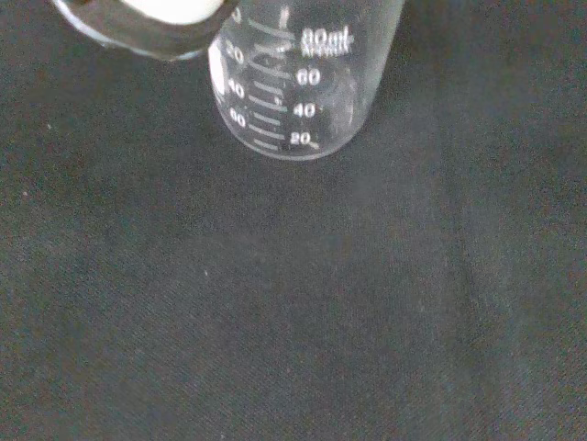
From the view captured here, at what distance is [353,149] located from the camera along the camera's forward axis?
178 mm

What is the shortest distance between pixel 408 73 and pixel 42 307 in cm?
13.5

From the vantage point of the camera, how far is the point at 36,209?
0.532 feet

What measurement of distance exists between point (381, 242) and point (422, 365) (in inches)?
1.43

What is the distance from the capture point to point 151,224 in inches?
6.39

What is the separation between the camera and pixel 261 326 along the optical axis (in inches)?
5.98

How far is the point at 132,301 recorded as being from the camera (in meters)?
0.153

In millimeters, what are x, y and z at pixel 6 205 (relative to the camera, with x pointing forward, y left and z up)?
(162, 83, 5)

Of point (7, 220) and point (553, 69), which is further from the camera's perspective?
point (553, 69)

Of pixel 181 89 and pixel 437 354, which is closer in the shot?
pixel 437 354

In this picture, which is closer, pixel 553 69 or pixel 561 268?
pixel 561 268

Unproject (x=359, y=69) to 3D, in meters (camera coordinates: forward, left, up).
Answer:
(0.147, -0.016, 0.040)

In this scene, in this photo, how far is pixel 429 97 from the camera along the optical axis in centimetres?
18.8

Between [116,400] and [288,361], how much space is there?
4.4 cm

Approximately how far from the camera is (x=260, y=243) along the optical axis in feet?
0.531

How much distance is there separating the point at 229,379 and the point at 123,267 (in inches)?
1.70

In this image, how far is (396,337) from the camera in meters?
0.153
